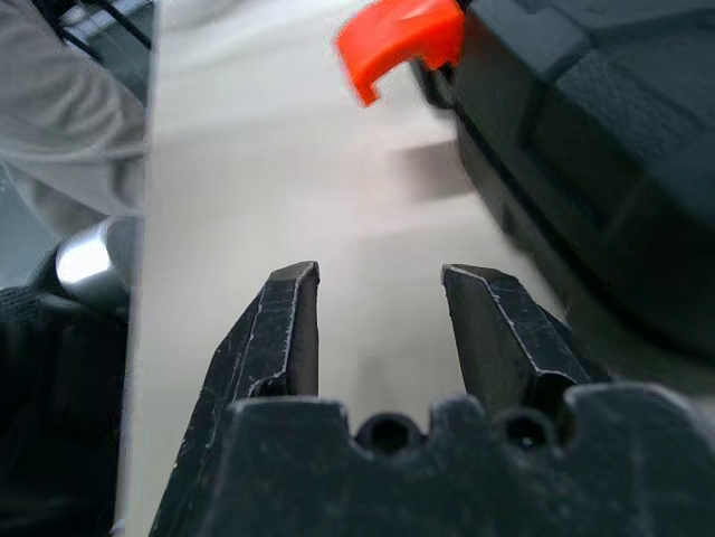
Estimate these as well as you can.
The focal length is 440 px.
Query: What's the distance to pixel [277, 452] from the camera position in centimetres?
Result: 5.5 cm
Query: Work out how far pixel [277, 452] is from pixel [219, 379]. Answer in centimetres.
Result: 1.6 cm
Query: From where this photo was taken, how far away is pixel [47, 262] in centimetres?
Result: 24.5 cm
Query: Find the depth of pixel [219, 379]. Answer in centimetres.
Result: 6.5 cm
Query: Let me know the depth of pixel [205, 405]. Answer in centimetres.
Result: 6.3 cm
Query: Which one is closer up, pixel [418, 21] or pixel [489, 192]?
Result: pixel [418, 21]
